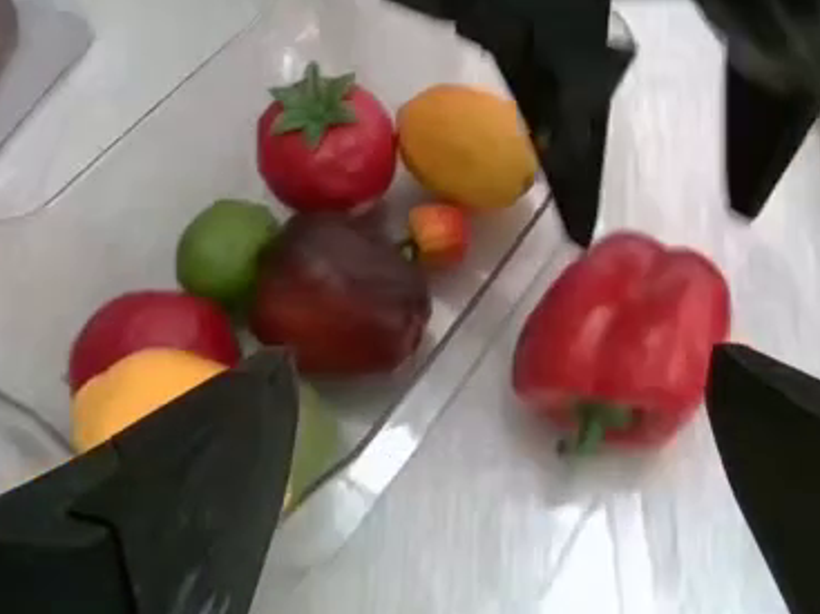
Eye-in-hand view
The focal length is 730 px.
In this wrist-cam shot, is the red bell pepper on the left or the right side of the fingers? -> right
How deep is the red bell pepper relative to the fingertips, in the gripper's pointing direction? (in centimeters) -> ~13.5 centimeters
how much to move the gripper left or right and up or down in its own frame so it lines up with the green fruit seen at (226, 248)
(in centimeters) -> 10.0 centimeters left, then 5.0 centimeters down
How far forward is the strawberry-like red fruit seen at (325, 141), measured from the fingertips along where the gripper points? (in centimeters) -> ~21.6 centimeters
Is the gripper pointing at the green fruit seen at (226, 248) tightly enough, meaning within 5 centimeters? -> no
